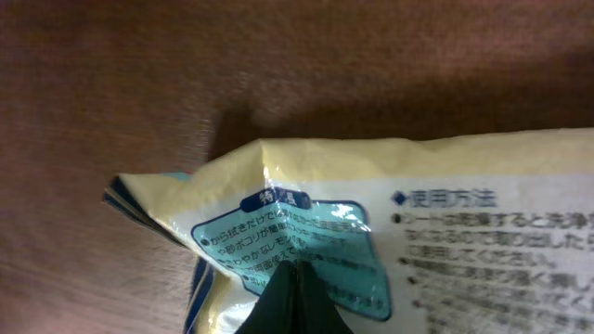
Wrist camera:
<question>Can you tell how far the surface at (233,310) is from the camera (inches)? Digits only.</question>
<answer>4.0</answer>
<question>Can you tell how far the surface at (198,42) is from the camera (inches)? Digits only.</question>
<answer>3.9</answer>
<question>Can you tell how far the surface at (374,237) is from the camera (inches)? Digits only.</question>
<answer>3.1</answer>
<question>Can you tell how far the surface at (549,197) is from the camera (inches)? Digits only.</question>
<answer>2.5</answer>
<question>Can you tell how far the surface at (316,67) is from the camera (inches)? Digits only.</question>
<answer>3.4</answer>
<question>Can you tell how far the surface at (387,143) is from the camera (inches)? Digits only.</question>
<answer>3.1</answer>
